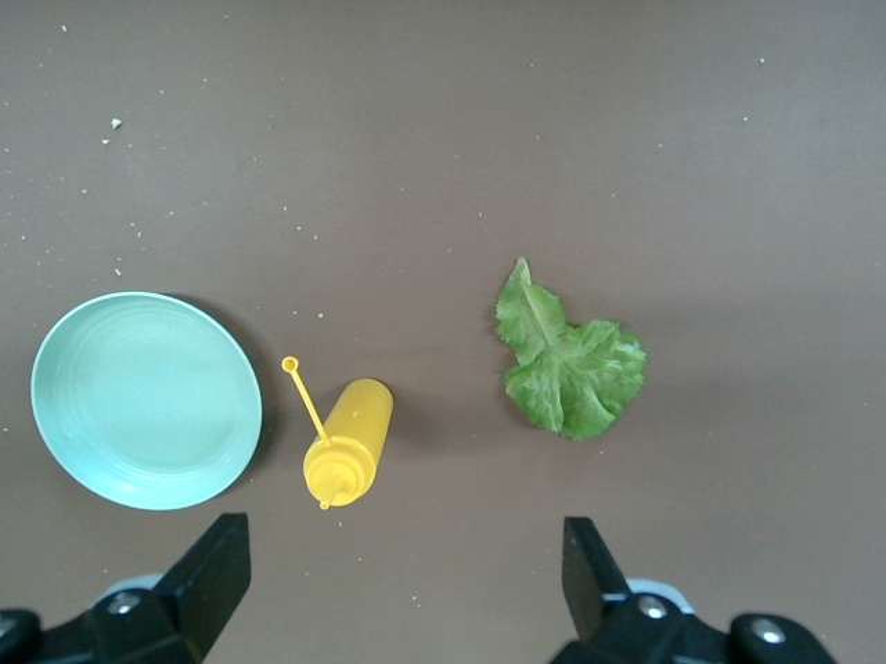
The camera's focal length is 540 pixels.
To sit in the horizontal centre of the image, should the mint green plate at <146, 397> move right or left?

Right

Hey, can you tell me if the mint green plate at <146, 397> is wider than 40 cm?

Nope

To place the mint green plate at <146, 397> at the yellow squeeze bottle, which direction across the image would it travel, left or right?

Right

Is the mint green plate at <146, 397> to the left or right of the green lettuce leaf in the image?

Left

